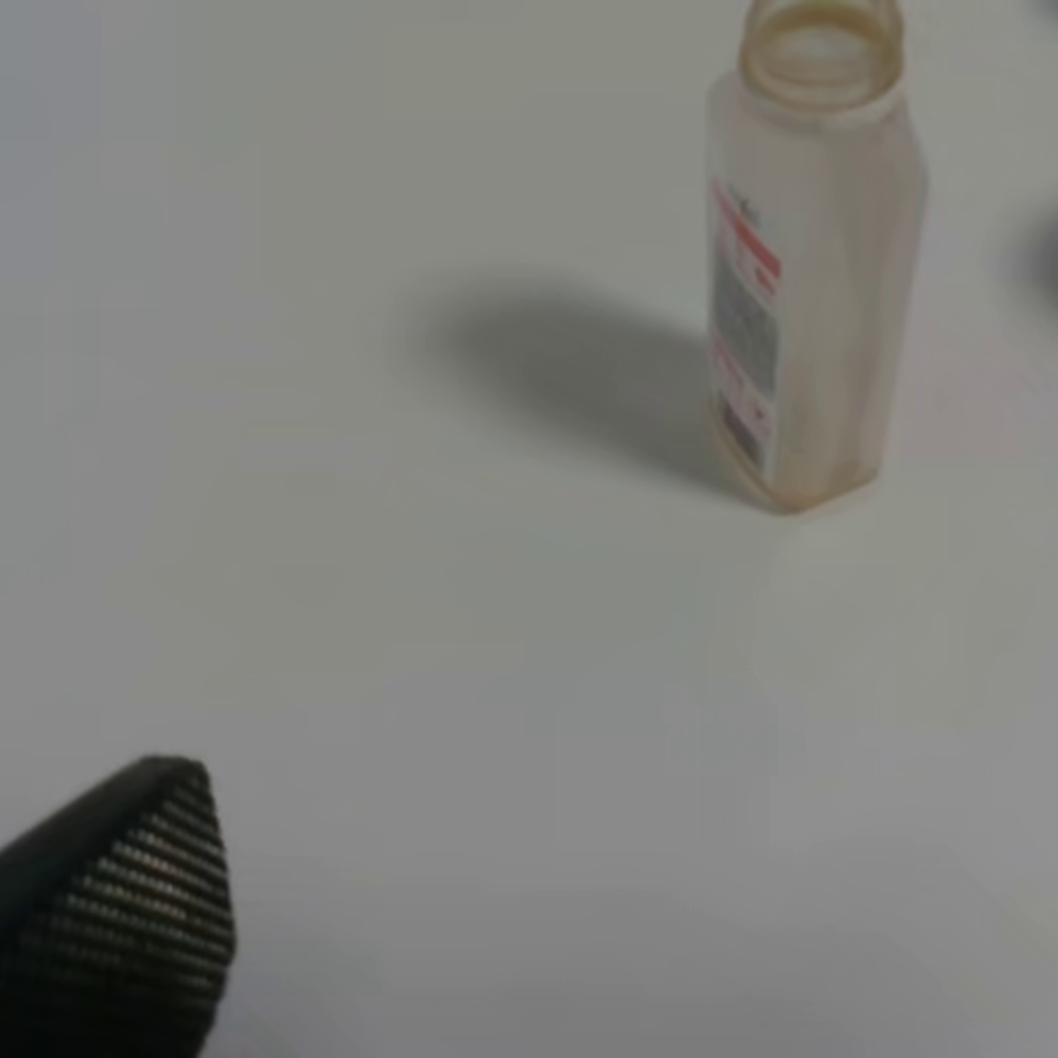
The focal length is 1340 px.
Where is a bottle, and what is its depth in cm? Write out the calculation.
Location: (810, 265)
Edges: (708, 255), (915, 255)
Apparent size = 915 - 708 = 207 px
Physical size: about 5.1 cm
Distance from the camera = focal length * physical size / apparent size = 1340 * 5.1 / 207 = 33.0 cm
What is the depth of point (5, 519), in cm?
39.5
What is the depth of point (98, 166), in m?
0.500
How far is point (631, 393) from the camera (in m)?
0.421
